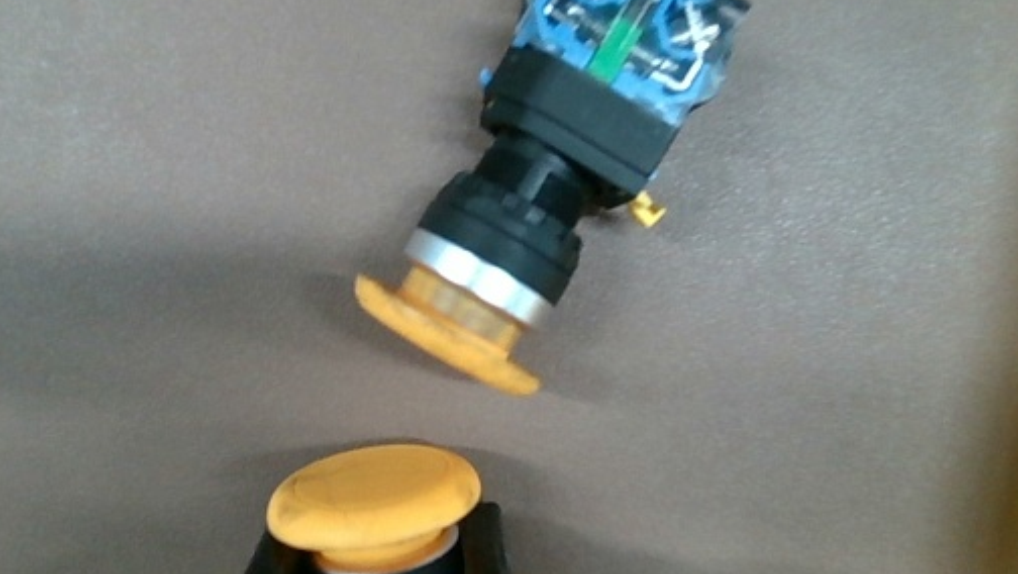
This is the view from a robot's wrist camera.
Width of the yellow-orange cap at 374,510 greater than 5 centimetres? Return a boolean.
False
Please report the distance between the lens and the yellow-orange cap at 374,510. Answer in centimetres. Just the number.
13.1
